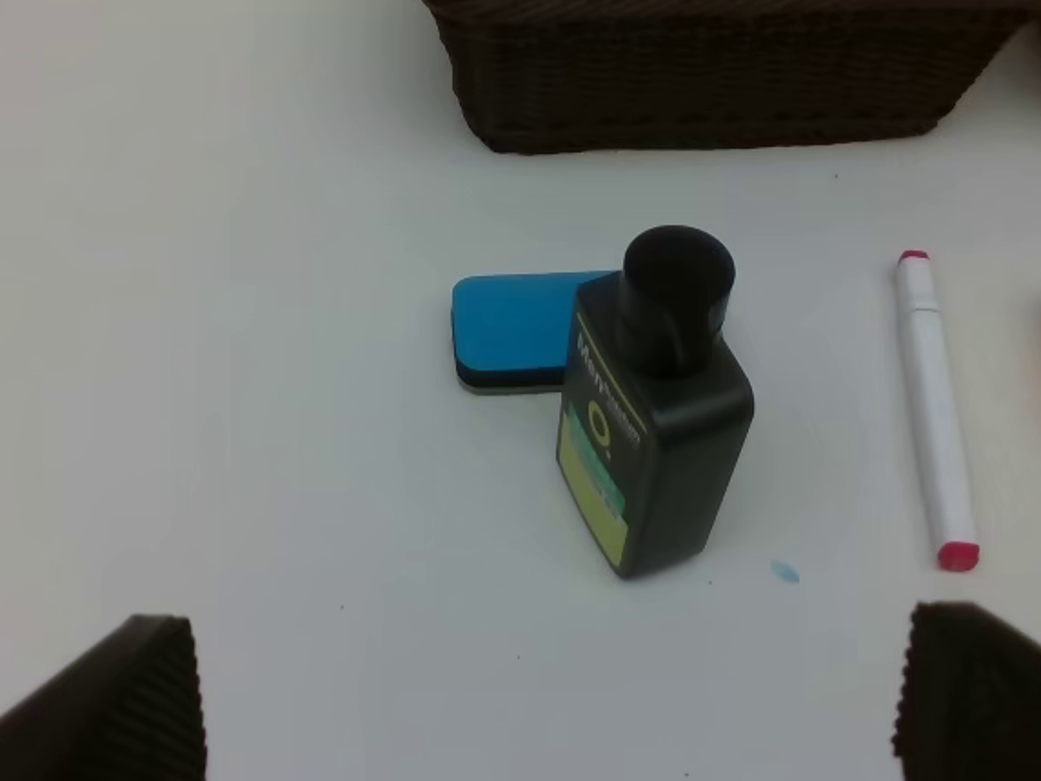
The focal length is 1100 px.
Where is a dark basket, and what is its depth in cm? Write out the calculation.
Pixel: (591, 42)
Edge pixels: (446, 43), (1001, 43)
Size in pixels = 1001 − 446 = 555 px
Actual size ≈ 24.6 cm
Depth = focal length × actual size / size in pixels = 1100 × 24.6 / 555 = 48.8 cm
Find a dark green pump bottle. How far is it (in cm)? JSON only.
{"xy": [656, 398], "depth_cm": 32.4}
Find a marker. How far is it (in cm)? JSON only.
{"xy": [922, 329], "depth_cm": 46.2}
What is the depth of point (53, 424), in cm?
42.5
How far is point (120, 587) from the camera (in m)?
0.389
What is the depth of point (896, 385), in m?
0.461
